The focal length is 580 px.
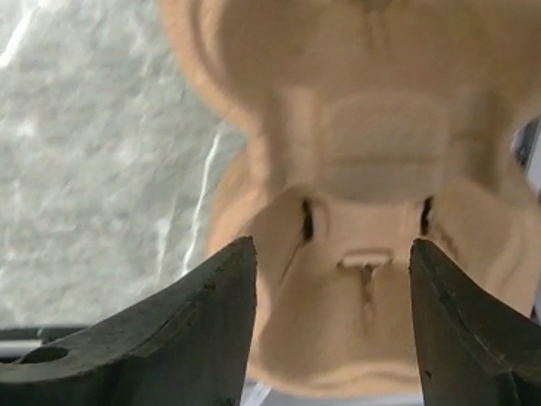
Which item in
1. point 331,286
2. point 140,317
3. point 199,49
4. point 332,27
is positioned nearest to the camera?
point 140,317

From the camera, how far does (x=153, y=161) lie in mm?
239

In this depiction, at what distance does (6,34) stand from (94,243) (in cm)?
9.7

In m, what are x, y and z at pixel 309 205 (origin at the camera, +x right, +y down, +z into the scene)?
(0.015, 0.001, 0.211)

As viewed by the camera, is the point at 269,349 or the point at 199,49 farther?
the point at 269,349

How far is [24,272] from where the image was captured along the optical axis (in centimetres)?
27.9

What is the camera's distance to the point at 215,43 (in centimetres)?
13.5

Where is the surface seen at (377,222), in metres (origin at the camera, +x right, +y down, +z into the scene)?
(0.040, 0.007, 0.215)

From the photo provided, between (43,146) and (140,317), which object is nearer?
(140,317)

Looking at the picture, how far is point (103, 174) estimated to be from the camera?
0.244 m

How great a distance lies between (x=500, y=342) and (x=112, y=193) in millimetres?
197

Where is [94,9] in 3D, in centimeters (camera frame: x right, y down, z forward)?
(-5.8, -6.5, 20.1)

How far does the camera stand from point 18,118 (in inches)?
8.97

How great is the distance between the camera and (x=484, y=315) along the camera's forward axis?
0.090m

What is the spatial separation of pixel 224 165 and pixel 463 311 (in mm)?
158

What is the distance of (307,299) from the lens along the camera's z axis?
222 millimetres

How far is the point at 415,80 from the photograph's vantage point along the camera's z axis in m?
0.143

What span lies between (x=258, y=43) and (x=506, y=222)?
0.297 feet

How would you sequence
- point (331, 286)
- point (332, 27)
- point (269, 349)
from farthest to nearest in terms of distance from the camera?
point (331, 286)
point (269, 349)
point (332, 27)

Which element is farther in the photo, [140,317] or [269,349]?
[269,349]

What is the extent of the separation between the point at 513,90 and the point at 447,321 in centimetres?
7.8

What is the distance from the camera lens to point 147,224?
0.260 m

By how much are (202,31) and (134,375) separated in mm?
86
